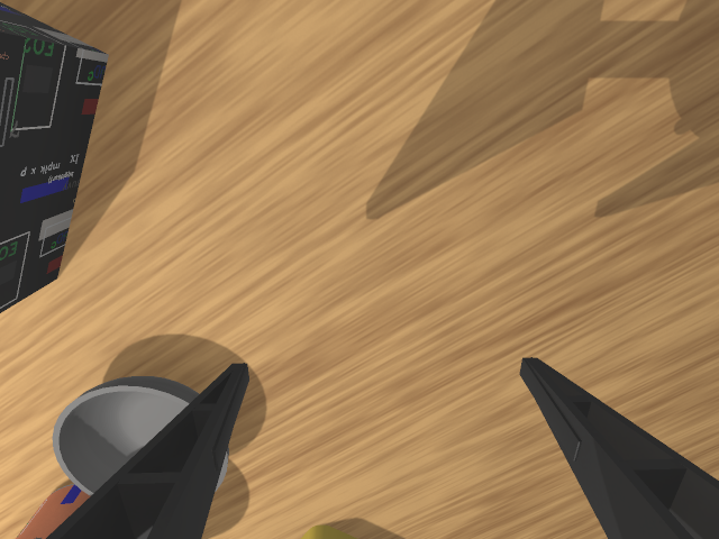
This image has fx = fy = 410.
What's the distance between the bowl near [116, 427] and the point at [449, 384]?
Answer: Just about 18.7 cm.
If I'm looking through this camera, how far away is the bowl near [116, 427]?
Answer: I'd say 22.6 cm.
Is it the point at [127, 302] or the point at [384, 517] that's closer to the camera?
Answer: Going with the point at [127, 302].
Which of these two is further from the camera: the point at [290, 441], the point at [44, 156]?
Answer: I think the point at [290, 441].
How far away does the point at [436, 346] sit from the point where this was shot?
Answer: About 21.8 cm.
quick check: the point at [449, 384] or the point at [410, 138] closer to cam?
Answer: The point at [410, 138] is closer to the camera.
